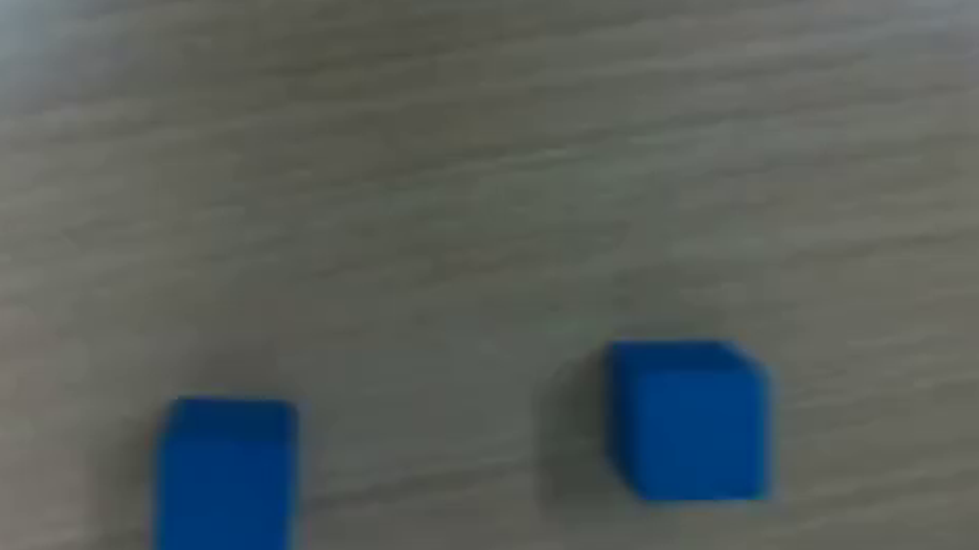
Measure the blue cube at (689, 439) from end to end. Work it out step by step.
Physical span: about 3.3 cm
Edges: (689, 341), (689, 500)
Span in the image = 500 - 341 = 159 px
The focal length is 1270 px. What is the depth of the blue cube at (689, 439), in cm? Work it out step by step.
Distance from the camera = focal length * physical span / span in the image = 1270 * 3.3 / 159 = 26.4 cm
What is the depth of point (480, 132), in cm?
26.4
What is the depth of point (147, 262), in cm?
26.3
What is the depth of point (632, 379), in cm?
25.2
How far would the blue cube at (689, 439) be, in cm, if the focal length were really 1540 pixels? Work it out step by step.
Distance from the camera = focal length * physical span / span in the image = 1540 * 3.3 / 159 = 32.0 cm
